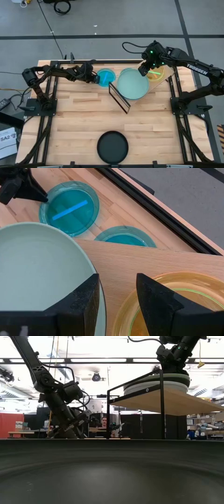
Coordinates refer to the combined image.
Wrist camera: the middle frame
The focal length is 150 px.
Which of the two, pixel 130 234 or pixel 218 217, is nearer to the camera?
pixel 130 234

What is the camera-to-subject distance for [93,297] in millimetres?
75

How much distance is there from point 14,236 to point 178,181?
4.730 feet

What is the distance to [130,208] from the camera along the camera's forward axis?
1.242ft

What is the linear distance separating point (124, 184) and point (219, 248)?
25.8cm

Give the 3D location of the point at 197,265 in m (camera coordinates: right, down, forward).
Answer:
(0.103, 0.016, 0.187)

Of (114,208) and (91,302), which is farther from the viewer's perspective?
(114,208)

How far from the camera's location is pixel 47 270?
0.18 meters

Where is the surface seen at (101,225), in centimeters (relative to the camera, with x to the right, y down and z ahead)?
(-2.6, -6.6, 37.5)

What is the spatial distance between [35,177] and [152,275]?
16.94 inches

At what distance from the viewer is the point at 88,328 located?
0.07 m

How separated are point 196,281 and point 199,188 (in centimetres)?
138.5

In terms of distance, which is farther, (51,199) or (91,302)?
(51,199)

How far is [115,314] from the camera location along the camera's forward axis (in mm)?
180

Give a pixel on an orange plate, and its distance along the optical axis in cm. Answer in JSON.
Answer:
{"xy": [203, 297], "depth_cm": 17.4}

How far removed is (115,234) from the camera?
36.2 centimetres

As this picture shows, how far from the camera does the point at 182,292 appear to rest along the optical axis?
0.18 meters

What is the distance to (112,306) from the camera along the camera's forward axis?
184 millimetres
